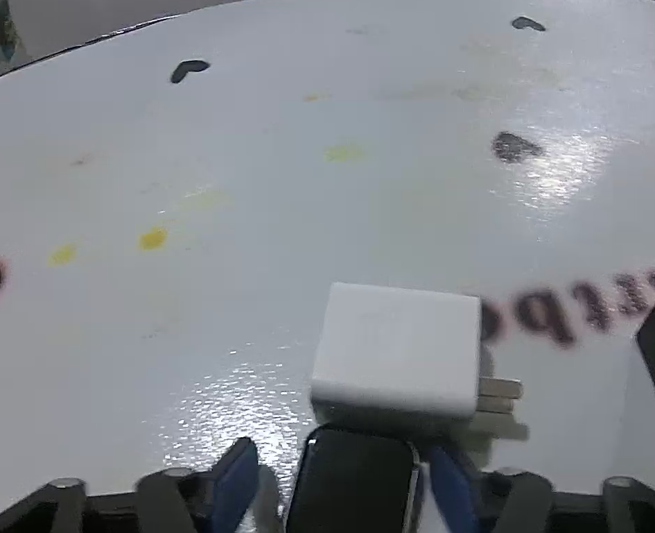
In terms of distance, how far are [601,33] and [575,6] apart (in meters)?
0.053

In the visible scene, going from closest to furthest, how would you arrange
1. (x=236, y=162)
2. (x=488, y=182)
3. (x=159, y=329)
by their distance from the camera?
(x=159, y=329), (x=488, y=182), (x=236, y=162)

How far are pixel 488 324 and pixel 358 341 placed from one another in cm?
6.0

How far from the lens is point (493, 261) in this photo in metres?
0.207

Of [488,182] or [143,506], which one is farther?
[488,182]

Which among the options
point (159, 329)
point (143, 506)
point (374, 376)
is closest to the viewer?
point (143, 506)

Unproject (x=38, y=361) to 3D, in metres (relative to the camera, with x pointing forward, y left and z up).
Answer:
(0.195, 0.125, -0.037)

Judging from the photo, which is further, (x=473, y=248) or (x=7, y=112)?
(x=7, y=112)

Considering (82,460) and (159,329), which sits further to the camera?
(159,329)

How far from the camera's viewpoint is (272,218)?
23.3 cm

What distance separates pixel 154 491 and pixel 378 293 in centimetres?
9.9

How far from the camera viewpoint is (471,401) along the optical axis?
0.142 meters

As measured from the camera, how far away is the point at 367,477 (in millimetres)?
145

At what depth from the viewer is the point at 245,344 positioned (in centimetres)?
19.2

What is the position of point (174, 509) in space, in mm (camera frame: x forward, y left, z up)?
(83, 28, -43)

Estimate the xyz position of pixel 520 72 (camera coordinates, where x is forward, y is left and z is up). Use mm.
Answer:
(303, -122, 128)

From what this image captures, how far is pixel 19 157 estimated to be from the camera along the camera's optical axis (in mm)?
297

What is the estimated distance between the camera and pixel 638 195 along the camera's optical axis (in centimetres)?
22.7

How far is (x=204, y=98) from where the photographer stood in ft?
1.003

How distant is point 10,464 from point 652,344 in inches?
9.95

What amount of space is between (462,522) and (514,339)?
0.097 metres

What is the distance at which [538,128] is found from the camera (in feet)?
0.865

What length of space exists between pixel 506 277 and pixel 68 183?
23.7cm
